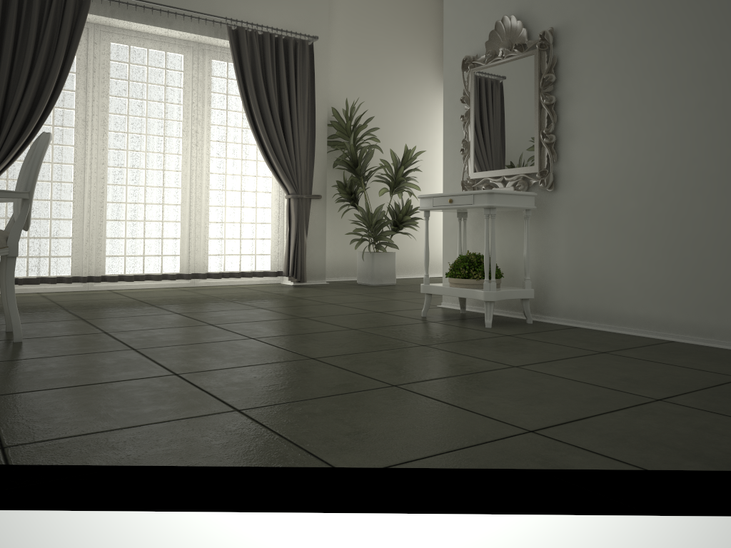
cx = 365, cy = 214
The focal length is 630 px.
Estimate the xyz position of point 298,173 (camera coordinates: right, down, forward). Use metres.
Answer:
(-0.70, -0.42, 6.50)

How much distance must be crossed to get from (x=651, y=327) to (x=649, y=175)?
82cm

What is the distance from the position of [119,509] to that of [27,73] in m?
4.66

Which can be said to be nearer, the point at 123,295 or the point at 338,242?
the point at 123,295

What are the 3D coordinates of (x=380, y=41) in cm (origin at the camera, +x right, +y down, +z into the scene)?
(18, -215, 784)

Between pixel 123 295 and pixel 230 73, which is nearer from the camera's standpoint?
pixel 123 295

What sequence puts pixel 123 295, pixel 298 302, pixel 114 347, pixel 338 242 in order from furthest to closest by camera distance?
pixel 338 242 → pixel 123 295 → pixel 298 302 → pixel 114 347

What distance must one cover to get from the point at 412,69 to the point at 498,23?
387 cm

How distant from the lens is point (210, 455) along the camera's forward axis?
1502 millimetres

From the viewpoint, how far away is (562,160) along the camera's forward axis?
388cm

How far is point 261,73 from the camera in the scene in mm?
6316

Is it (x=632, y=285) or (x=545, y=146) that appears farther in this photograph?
(x=545, y=146)

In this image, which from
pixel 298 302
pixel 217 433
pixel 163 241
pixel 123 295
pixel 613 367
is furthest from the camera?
pixel 163 241

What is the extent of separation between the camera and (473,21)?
4.57 metres

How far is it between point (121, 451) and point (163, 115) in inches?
190

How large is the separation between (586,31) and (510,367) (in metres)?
2.22

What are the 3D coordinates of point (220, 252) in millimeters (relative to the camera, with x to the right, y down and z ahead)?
(-1418, 371, 6181)

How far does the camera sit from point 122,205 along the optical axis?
5766 mm

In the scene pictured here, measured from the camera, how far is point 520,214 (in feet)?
13.6

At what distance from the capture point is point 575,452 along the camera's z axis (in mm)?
1547

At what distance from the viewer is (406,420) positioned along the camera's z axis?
70.8 inches

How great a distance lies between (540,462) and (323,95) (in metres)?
5.92

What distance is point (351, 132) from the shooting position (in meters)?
7.09
